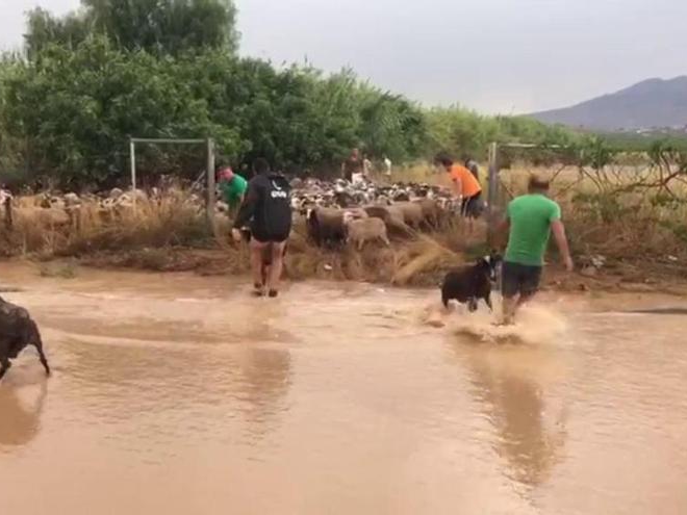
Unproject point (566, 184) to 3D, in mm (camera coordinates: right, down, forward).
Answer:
(3125, -1020, 14762)

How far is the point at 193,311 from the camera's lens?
456 inches

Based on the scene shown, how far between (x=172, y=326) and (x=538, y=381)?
398cm

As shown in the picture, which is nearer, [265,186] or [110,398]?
[110,398]

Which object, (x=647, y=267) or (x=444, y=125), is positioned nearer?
(x=647, y=267)

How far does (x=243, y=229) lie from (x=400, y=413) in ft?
19.5

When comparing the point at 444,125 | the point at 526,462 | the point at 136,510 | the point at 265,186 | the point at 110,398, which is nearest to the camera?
the point at 136,510

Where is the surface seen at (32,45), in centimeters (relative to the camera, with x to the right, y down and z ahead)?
(-974, -666, 3286)

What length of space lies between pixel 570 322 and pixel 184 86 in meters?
10.7

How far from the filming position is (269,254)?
1274 cm

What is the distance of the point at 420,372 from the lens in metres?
8.85

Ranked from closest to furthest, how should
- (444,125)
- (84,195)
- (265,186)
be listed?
(265,186) → (84,195) → (444,125)

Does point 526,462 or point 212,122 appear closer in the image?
point 526,462

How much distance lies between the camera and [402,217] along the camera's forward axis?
15073 mm

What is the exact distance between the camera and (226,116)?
810 inches

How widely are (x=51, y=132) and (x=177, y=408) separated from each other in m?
12.1

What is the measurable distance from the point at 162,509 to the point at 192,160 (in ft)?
42.9

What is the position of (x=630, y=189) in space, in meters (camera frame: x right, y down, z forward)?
(3.91, -0.92, 14.40)

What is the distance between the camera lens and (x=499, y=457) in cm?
664

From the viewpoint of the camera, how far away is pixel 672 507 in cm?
579

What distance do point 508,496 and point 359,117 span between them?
21.4 meters

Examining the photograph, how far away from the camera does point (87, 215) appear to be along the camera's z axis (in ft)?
50.4

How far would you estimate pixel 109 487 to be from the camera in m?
5.92
